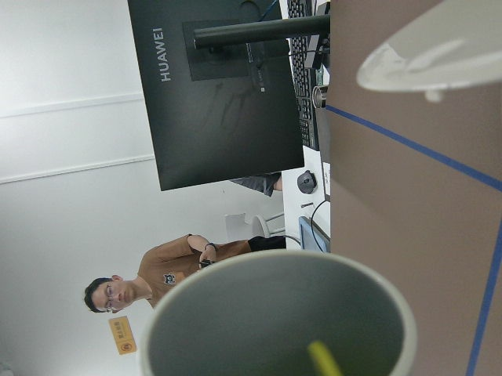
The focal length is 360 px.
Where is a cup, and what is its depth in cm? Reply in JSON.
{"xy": [274, 313], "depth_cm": 17.5}
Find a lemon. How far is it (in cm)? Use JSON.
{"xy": [324, 361], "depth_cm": 17.5}
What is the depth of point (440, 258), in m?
0.461
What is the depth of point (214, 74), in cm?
74.6
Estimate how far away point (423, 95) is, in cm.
43.7
